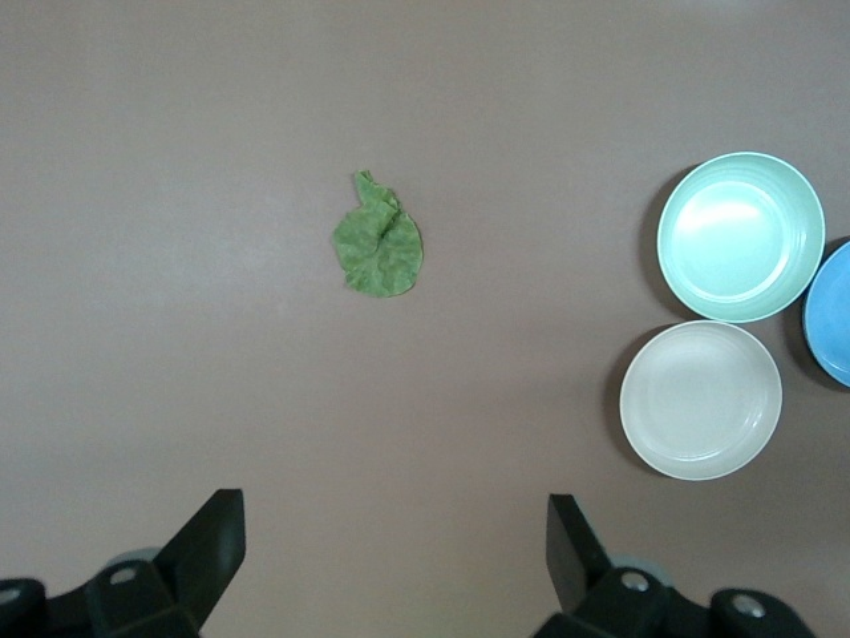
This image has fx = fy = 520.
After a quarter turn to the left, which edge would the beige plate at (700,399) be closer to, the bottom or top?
top
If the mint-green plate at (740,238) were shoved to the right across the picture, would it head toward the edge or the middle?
the edge
